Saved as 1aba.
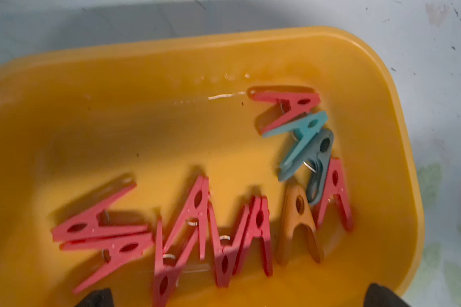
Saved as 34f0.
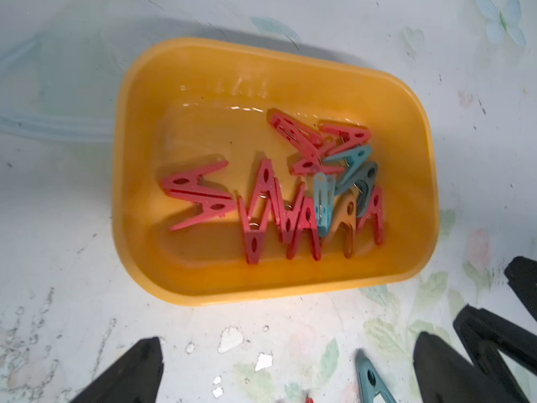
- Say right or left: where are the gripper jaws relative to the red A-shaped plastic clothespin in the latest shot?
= right
